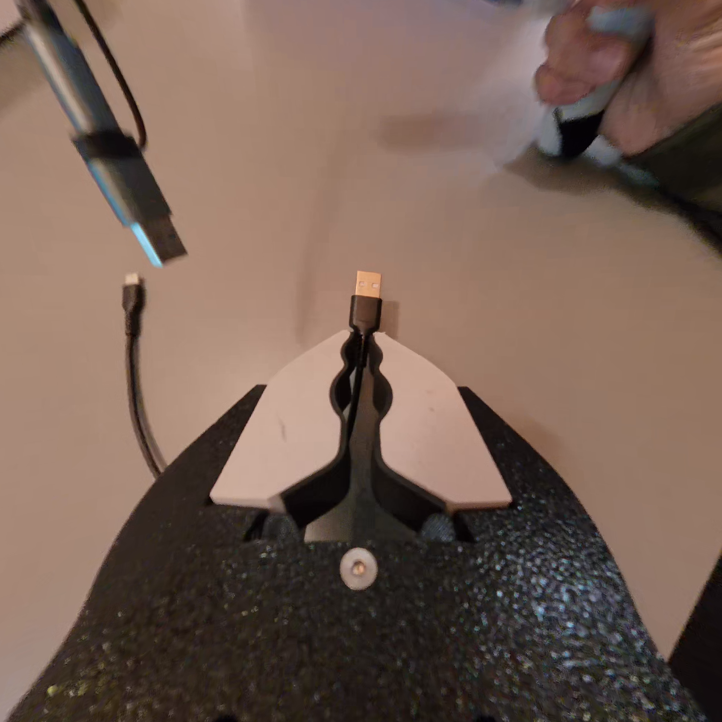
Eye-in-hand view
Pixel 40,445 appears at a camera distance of 0.164 meters.
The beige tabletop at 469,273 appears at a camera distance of 0.176 meters.
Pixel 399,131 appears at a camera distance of 0.201 meters.
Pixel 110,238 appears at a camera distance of 0.192 meters.
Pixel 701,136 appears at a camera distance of 0.137 meters.
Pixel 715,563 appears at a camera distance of 0.139 meters.
